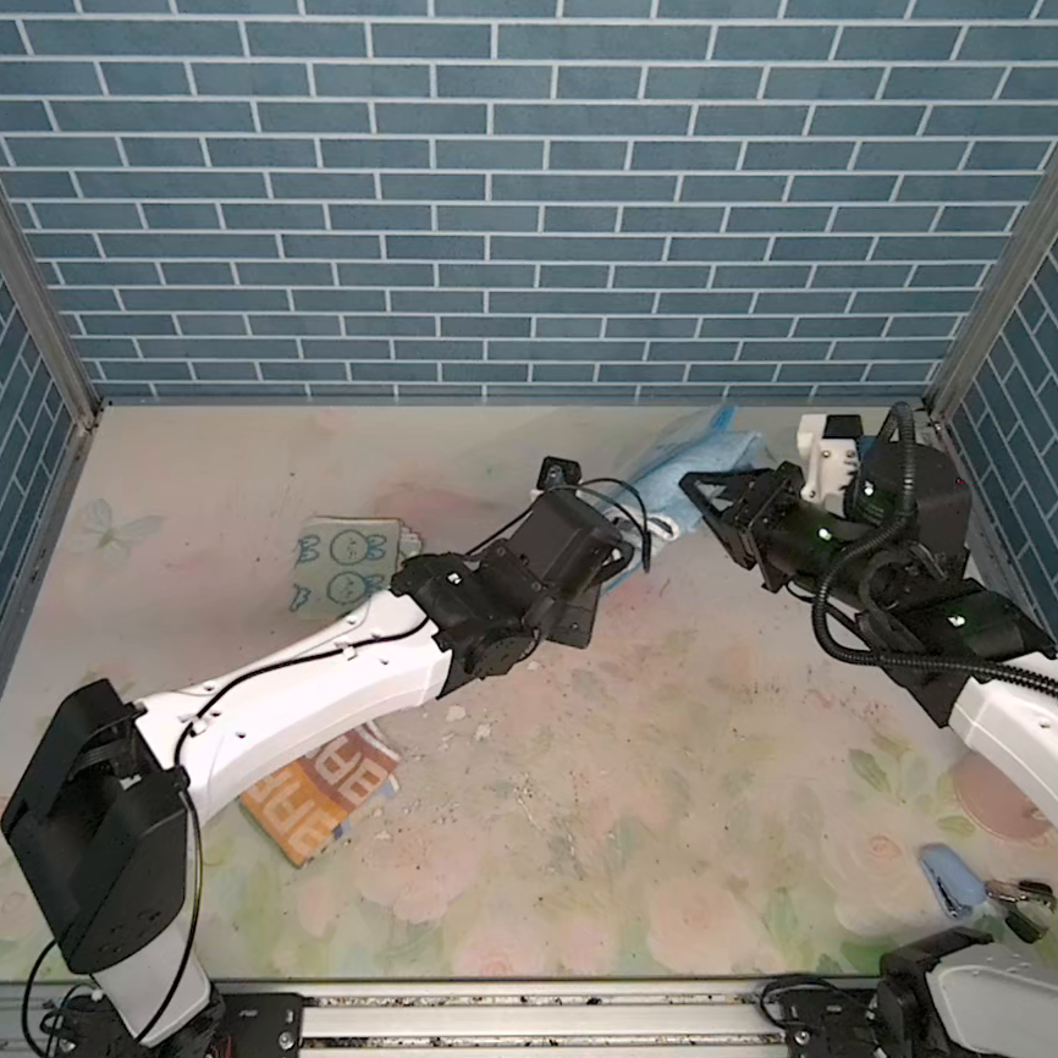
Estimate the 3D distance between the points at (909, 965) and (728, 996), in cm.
19.5
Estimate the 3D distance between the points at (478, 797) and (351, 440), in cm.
51.7
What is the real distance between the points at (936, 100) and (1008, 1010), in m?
0.838
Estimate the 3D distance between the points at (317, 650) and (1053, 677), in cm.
43.0
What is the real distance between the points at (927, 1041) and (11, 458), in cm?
109.2
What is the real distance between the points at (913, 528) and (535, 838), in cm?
48.3
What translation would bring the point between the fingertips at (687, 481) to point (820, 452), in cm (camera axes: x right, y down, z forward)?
9.4, -2.3, -5.1
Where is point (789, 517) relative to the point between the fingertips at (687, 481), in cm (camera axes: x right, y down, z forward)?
5.5, 2.7, -9.5
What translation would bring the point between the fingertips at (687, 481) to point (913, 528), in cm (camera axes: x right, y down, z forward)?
9.7, 2.9, -19.9
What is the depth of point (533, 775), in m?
0.903
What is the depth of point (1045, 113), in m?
0.958
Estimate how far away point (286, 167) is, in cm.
100.2
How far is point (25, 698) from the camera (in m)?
0.963
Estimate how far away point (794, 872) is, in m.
0.848
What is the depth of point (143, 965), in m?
0.552
